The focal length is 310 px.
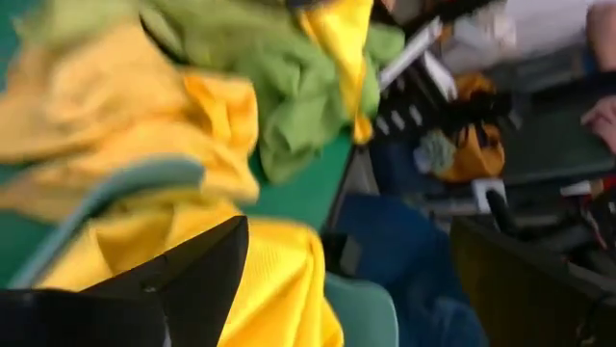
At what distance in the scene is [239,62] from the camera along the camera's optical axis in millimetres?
318

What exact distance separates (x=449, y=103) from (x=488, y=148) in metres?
0.47

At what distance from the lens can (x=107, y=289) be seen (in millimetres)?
59

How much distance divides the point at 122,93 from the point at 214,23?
0.13 meters

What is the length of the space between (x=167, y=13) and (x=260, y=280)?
9.61 inches

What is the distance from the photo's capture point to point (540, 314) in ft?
0.22

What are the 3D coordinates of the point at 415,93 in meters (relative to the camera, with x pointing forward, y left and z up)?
(0.647, -0.218, 0.174)

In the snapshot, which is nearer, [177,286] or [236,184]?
[177,286]

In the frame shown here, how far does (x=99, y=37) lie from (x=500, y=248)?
26.2 cm

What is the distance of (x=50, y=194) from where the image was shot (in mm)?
206

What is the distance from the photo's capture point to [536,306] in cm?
6.7

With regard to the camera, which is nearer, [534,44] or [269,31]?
[269,31]

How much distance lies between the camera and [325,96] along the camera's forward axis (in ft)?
1.23

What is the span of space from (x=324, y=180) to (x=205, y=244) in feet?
1.14

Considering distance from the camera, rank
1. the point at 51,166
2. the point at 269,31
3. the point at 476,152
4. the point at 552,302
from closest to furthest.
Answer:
the point at 552,302
the point at 51,166
the point at 269,31
the point at 476,152

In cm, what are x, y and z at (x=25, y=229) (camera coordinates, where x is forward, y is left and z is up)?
(21.3, 19.7, -3.7)

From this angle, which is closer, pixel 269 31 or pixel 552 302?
pixel 552 302

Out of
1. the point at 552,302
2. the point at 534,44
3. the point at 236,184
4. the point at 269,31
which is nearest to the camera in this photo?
the point at 552,302

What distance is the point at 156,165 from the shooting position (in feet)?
0.54

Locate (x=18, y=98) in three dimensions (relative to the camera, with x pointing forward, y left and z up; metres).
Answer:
(0.210, 0.199, 0.053)

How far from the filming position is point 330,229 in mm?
418

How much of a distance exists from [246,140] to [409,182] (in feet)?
3.04

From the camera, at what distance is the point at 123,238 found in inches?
6.62
